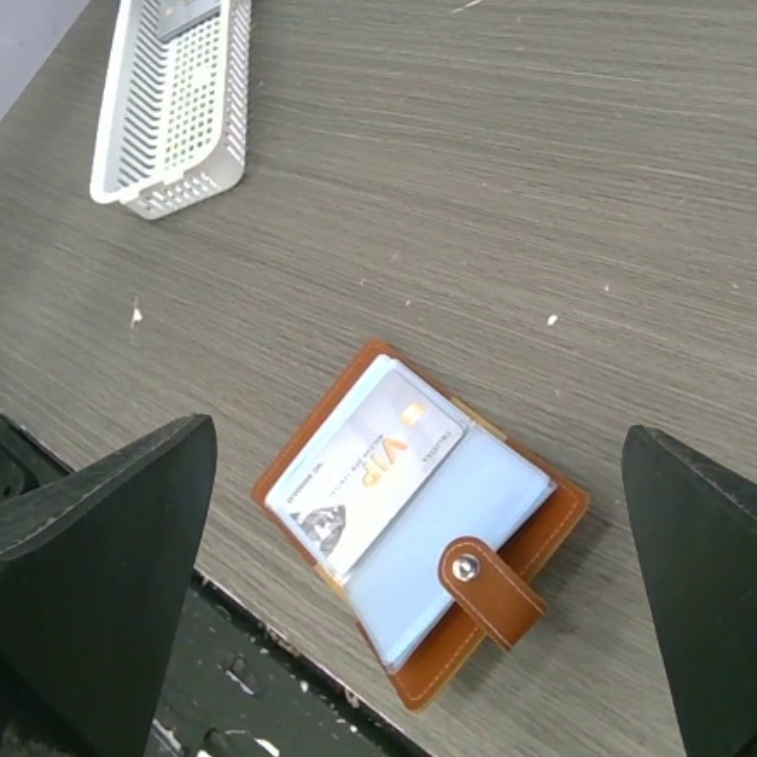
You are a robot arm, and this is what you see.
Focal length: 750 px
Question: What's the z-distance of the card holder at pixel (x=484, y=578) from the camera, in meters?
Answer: 0.263

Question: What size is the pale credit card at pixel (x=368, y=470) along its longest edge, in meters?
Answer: 0.089

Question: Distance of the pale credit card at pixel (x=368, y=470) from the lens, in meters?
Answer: 0.350

